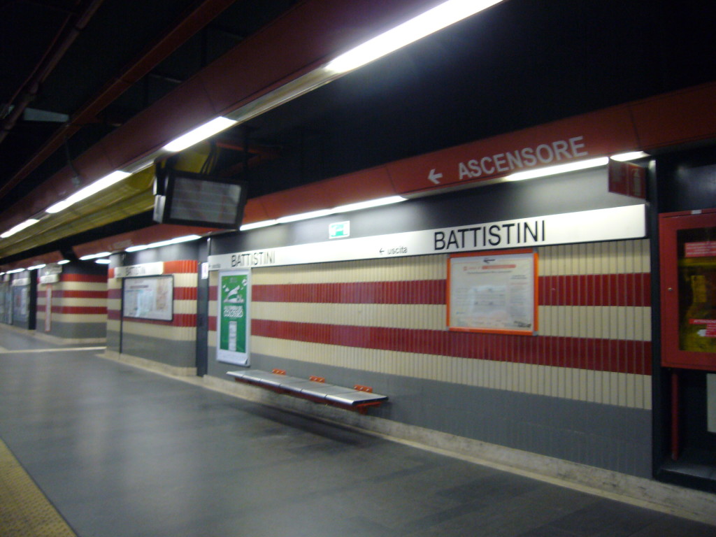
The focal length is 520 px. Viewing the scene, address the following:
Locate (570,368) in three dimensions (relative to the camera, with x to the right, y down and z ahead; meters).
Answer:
(1.67, 0.79, 4.09)

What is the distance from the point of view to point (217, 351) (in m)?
8.63

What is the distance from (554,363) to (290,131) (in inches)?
175

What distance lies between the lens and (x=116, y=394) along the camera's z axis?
792 cm

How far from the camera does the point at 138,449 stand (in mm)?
5066

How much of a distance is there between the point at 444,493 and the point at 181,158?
5.14 metres

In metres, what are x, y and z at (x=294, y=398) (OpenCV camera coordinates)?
(-0.85, 1.72, 6.92)

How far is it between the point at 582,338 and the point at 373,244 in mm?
2496

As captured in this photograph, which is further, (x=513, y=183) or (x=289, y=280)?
(x=289, y=280)

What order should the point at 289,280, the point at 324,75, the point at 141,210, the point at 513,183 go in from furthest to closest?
the point at 141,210, the point at 289,280, the point at 513,183, the point at 324,75

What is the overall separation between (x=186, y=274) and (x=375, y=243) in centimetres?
523

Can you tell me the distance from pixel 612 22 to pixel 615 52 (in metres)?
0.24

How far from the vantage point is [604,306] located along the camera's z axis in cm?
392

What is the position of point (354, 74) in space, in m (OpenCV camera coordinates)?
(-0.04, -1.92, 5.16)

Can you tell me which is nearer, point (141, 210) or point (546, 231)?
point (546, 231)

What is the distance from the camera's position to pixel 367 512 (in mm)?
3531

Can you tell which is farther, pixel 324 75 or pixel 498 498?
pixel 498 498

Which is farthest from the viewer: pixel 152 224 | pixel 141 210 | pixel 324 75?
pixel 152 224

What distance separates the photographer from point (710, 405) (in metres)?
3.61

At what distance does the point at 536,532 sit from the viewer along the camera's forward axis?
126 inches

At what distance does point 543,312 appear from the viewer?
4305 mm

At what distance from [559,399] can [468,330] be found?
1.01m

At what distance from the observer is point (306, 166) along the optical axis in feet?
23.1
